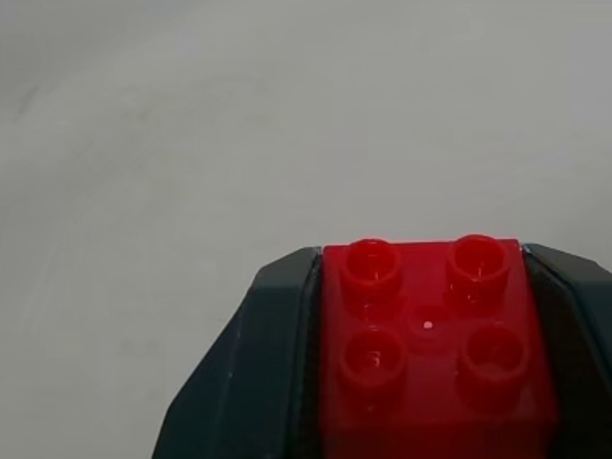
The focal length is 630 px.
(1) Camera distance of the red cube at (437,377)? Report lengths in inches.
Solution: Approximately 3.0 inches.
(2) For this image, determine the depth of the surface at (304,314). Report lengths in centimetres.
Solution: That's 7.4 centimetres.
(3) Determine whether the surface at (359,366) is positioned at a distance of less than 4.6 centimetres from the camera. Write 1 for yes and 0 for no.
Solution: 0
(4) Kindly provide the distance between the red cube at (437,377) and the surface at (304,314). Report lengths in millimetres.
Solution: About 18 millimetres apart.
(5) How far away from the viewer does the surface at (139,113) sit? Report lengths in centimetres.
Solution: Maybe 18.2 centimetres.
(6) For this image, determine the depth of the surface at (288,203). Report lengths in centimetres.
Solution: Maybe 15.1 centimetres.
